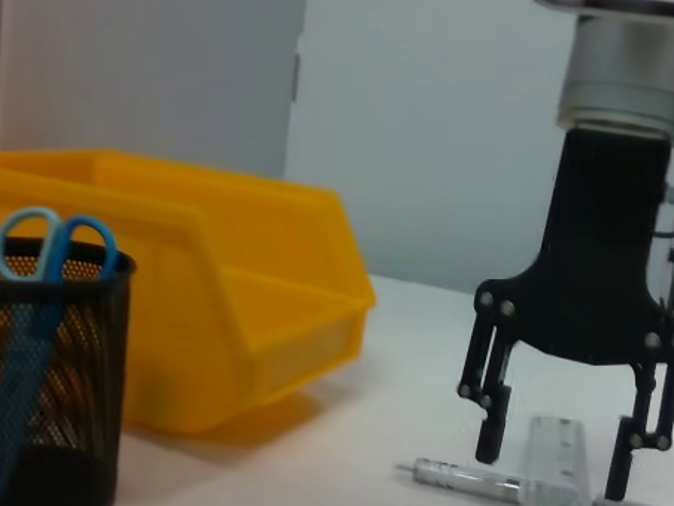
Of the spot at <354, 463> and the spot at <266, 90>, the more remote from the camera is the spot at <266, 90>.
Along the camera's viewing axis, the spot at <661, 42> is 310 mm out.
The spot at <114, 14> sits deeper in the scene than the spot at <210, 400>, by 211 mm.
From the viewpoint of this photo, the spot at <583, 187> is 337 mm away.
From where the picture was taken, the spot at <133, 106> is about 691 mm away.
